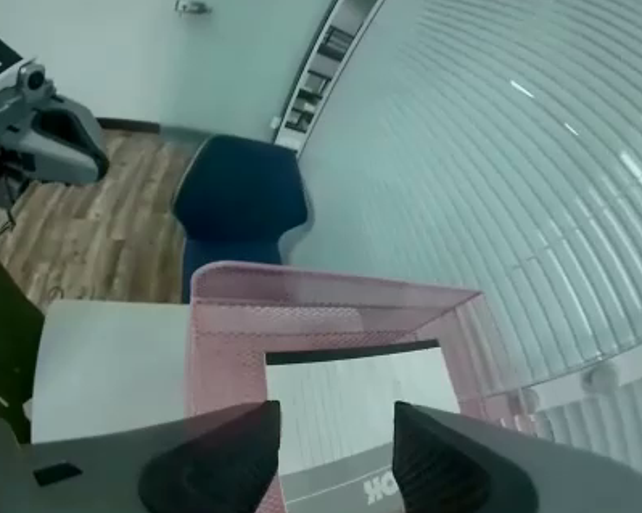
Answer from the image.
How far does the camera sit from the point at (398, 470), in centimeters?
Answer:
7.4 cm
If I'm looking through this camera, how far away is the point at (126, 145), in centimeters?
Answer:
203.8 cm
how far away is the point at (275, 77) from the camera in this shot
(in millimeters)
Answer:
1723 mm
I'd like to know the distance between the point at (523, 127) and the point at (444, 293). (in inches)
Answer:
11.1 in
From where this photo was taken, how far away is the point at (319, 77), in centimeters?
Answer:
167.8 cm
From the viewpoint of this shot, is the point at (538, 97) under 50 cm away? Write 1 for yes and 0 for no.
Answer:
1
